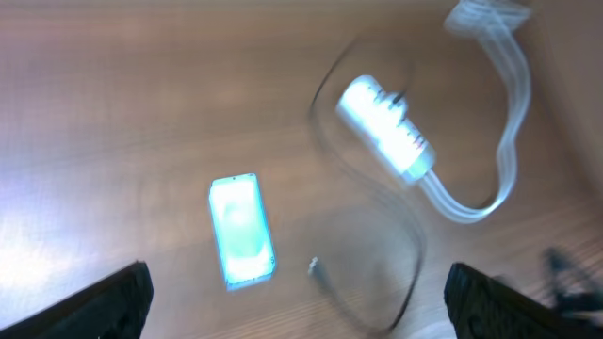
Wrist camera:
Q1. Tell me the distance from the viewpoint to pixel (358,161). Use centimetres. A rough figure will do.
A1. Somewhere near 53 centimetres.

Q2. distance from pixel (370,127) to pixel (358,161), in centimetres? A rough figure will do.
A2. Best guess: 7 centimetres.

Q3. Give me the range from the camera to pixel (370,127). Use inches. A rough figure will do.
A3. About 21 inches.

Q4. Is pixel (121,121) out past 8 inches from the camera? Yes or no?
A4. yes

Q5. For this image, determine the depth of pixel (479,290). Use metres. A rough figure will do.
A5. It's about 0.08 metres away.

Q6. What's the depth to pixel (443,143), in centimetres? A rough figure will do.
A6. Somewhere near 60 centimetres.

